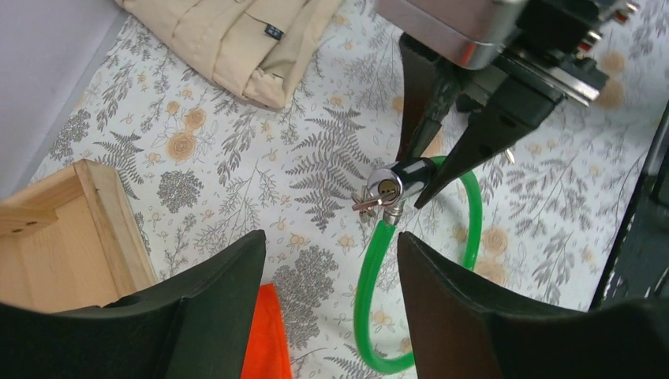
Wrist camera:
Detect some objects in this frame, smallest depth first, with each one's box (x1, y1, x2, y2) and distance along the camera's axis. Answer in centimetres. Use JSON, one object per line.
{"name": "orange cloth", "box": [241, 283, 293, 379], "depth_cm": 38.4}
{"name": "beige canvas bag", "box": [115, 0, 342, 108], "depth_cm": 41.3}
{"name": "wooden box", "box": [0, 159, 156, 313], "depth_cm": 43.9}

